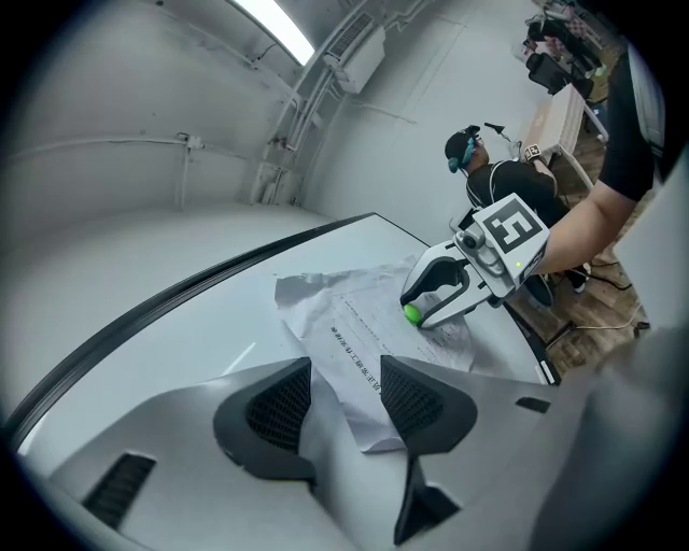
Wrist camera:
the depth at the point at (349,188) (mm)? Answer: Somewhere near 2103 mm.
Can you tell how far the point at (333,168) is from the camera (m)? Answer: It's about 2.058 m away.
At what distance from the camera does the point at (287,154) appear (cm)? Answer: 161.3 cm from the camera.
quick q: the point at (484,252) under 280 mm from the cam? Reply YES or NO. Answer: YES
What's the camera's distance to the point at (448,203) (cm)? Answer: Approximately 178.4 cm.
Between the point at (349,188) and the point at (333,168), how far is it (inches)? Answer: 15.4 in
